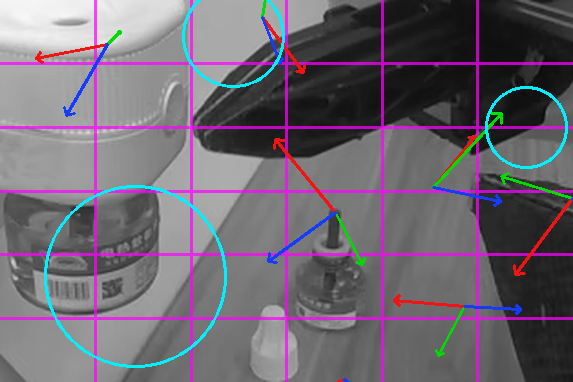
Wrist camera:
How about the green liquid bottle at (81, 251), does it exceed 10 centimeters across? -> No
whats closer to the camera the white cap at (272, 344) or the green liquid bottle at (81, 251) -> The green liquid bottle
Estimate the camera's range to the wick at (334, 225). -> 41.2 centimeters
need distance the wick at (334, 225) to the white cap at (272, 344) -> 7.6 centimeters
